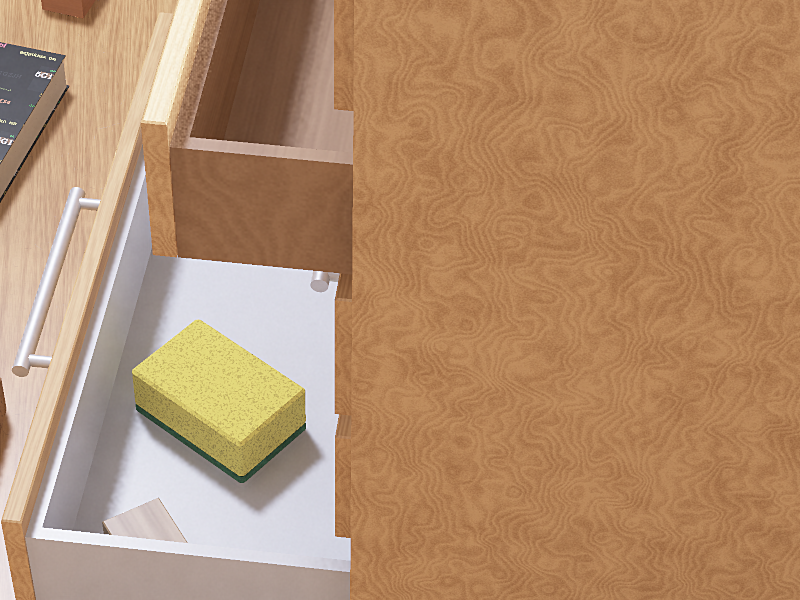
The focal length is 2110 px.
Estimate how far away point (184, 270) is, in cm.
146.4
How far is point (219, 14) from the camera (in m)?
1.047
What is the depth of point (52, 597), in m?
1.257
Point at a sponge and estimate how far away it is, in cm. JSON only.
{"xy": [219, 400], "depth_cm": 133.0}
